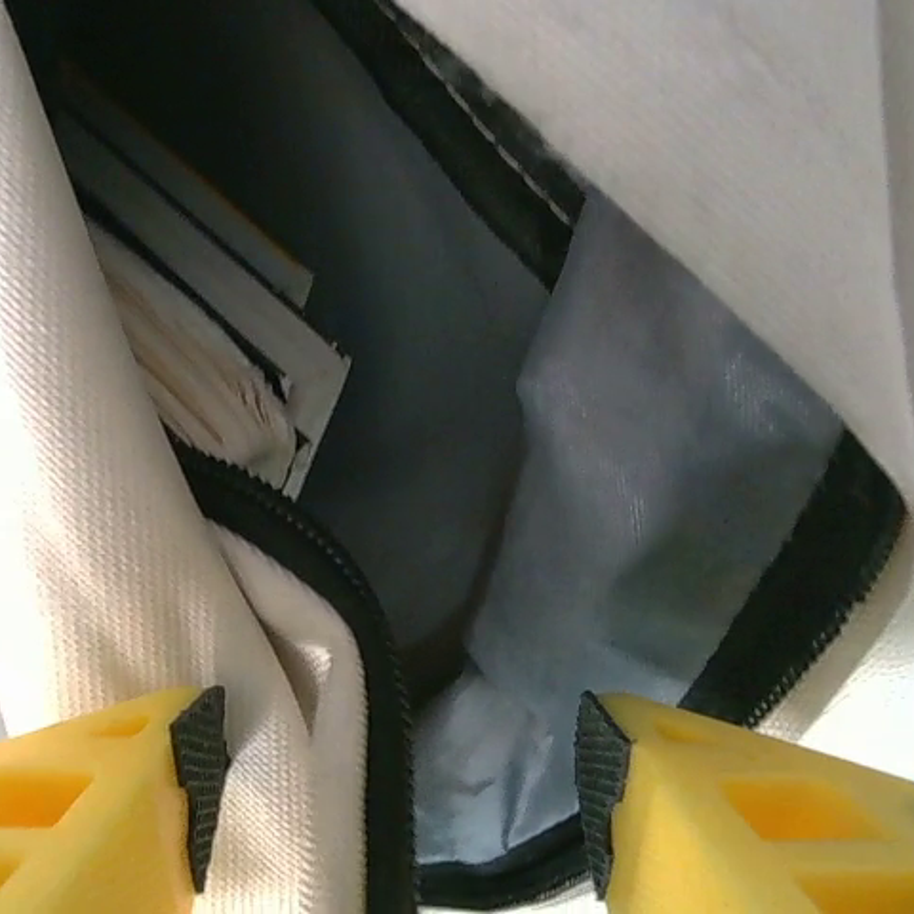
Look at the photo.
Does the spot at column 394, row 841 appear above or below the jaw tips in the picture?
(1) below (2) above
1
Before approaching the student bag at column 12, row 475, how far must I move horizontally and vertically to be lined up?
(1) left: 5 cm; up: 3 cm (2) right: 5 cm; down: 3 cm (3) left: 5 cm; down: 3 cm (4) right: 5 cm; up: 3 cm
1
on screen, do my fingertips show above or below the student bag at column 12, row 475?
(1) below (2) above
1
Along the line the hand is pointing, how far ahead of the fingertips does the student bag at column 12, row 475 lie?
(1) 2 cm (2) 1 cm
2
